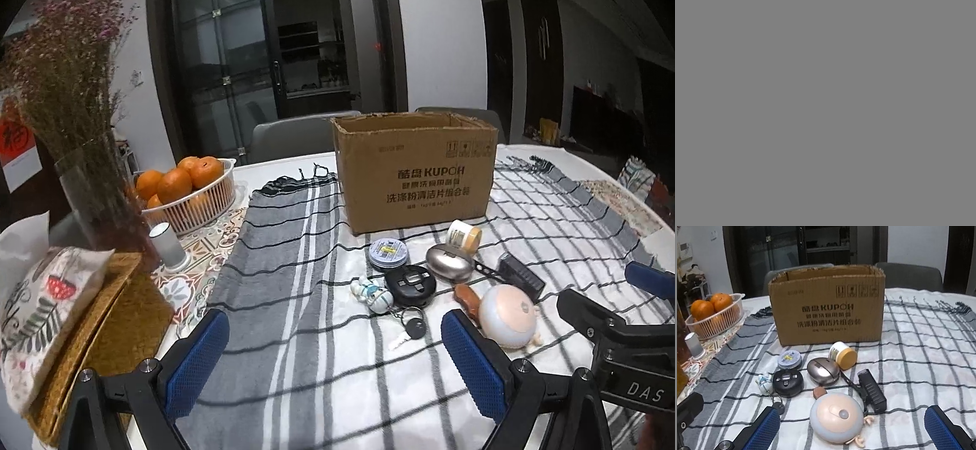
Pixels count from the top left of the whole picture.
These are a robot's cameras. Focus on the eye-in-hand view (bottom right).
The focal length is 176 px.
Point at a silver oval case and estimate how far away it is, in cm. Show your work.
Position in the image: (823, 371)
Edge pixels: (813, 379), (834, 360)
Size in the image = √((834 − 813)² + (379 − 360)²) = 28 px
Physical size ≈ 4.9 cm
Distance from the camera = focal length × physical size ÷ size in the image = 176 × 4.9 ÷ 28 = 30.8 cm
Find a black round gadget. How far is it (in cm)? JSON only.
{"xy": [788, 383], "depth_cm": 26.8}
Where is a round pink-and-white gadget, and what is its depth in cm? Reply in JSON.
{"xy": [839, 417], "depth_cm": 20.7}
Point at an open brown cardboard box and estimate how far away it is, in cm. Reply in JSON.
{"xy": [829, 306], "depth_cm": 33.1}
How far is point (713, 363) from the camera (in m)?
0.328
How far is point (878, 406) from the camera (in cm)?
24.0
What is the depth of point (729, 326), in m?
0.490
